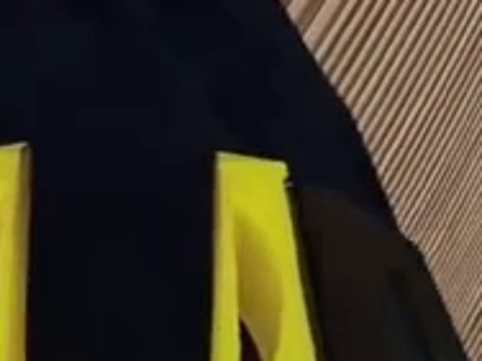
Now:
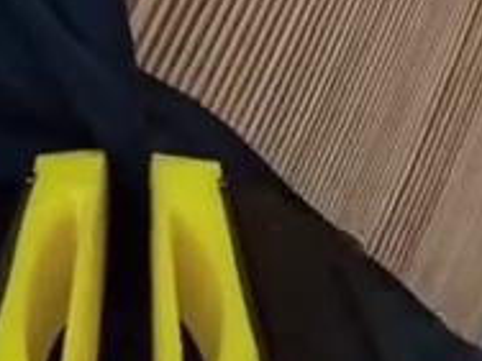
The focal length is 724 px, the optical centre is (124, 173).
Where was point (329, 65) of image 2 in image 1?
[441, 163]
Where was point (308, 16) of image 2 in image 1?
[428, 114]
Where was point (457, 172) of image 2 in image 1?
out of view
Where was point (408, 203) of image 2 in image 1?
out of view
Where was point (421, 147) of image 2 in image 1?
out of view
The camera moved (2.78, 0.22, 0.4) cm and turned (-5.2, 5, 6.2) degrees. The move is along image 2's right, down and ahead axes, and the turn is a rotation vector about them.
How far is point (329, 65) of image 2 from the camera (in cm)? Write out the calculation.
Same point in image 1: (441, 163)
Lens distortion: too large to triangulate
Estimated depth ≈ 42.2 cm
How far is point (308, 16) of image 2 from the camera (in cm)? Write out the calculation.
Same point in image 1: (428, 114)
Lens distortion: too large to triangulate
Estimated depth ≈ 39.5 cm
